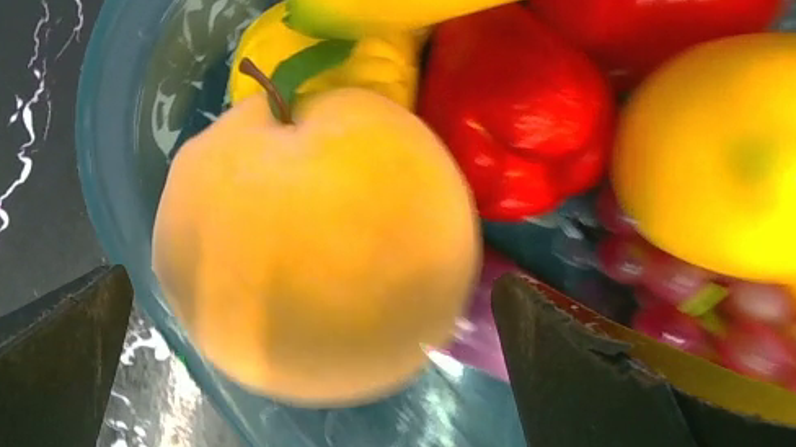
**Question:** Using pixel coordinates with the origin at the top-left corner, does the red fruit at (514, 108) have a smaller x value than the blurred orange peach-like fruit at (315, 238)?
**Answer:** No

**Question:** Suppose a fan blew on the yellow round from the side that faces the centre of the picture. Which way would it get pushed, right or left?
**Answer:** Right

**Question:** If the yellow round had been mistakenly moved to exactly where the red fruit at (514, 108) is, which way would it need to go back in the image, left or right?
**Answer:** Right

